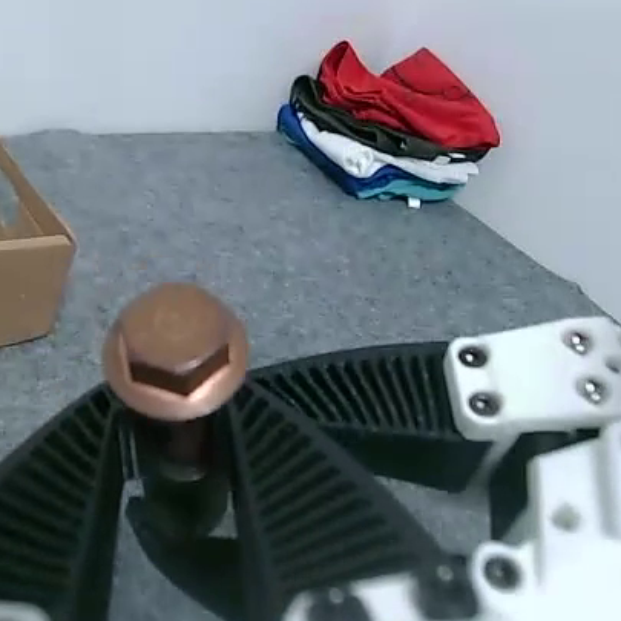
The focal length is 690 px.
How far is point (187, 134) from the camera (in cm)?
67.6
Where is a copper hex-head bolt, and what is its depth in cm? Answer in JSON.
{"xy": [175, 354], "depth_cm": 9.2}
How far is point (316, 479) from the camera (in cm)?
9.0
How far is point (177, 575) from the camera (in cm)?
12.8
